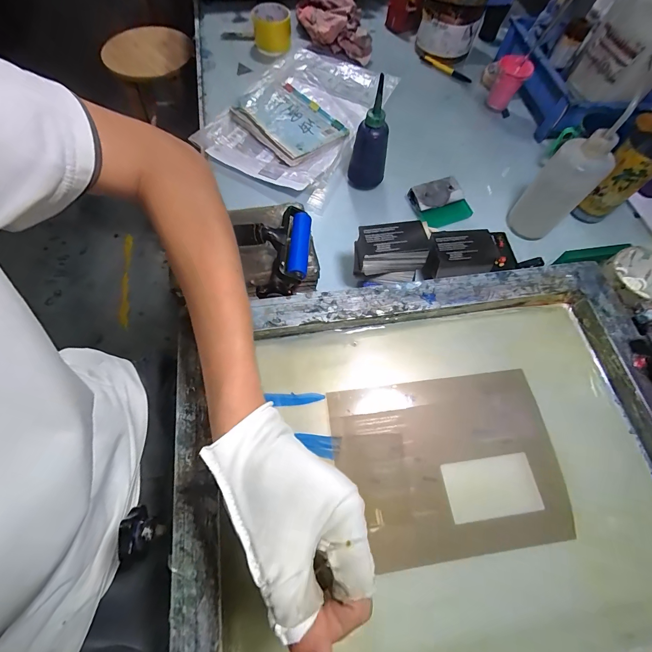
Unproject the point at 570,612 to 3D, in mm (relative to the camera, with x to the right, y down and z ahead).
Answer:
(206, 242, 268)

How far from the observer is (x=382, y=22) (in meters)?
0.845

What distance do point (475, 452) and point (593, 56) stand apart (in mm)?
759

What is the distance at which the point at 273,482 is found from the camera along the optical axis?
0.186m

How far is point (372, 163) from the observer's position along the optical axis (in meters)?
0.572

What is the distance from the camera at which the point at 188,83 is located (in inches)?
40.40

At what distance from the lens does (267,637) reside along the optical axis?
0.857 ft

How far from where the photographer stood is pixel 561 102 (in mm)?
598

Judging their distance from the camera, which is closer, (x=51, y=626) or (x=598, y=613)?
(x=598, y=613)

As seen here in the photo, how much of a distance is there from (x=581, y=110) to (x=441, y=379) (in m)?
0.586

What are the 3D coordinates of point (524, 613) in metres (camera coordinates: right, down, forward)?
(0.167, 0.241, 0.267)

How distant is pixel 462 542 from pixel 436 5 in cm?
106.8

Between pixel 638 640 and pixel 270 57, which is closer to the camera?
pixel 638 640

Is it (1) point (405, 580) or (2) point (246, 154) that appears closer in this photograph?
(1) point (405, 580)

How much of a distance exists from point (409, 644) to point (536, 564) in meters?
0.131

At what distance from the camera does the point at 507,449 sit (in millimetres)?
322

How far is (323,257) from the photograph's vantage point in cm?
56.0

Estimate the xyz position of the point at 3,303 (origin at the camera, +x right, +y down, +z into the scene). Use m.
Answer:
(-0.211, -0.015, 0.208)

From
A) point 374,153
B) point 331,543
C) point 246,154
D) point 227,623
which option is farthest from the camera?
point 246,154

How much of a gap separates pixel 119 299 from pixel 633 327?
1610 millimetres

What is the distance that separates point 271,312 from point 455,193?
433 millimetres

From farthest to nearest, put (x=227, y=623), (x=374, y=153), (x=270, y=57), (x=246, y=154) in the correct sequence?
1. (x=270, y=57)
2. (x=246, y=154)
3. (x=374, y=153)
4. (x=227, y=623)

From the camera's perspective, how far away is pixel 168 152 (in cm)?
28.2
